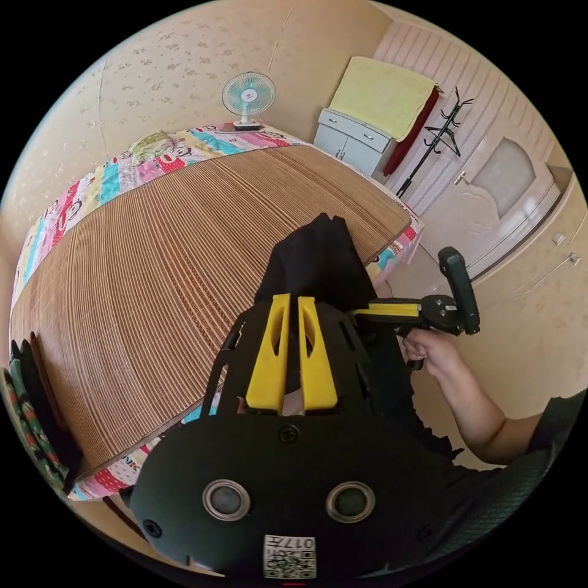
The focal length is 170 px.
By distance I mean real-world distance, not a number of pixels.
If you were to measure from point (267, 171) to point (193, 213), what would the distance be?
1.450 feet

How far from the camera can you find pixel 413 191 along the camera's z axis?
1.880 m

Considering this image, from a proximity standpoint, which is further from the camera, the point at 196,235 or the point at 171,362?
the point at 196,235

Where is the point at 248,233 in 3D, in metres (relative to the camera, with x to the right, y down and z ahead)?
(-0.150, -0.203, 0.496)

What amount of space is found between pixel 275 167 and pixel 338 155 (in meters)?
1.809

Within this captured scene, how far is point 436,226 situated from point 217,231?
2896mm

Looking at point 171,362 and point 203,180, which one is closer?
point 171,362

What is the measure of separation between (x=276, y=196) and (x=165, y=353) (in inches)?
25.33

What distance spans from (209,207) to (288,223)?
29.3 centimetres

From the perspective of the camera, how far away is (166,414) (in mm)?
250

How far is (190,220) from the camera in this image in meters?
0.477

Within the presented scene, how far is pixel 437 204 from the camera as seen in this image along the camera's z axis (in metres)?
1.723

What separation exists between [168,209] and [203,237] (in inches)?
9.51

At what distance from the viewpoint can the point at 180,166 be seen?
0.624 m

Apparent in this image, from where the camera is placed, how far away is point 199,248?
440 mm

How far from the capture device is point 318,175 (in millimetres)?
774

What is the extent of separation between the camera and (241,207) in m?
0.544

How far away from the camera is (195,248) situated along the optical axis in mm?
437

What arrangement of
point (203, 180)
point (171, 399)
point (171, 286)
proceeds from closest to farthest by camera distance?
point (171, 399) < point (171, 286) < point (203, 180)

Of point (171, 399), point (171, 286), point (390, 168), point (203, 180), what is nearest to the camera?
point (171, 399)

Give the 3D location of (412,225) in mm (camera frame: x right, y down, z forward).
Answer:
(643, -417, 784)

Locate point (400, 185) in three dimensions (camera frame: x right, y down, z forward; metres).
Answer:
(1.519, -1.691, 1.941)

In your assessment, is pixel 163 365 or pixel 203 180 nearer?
pixel 163 365
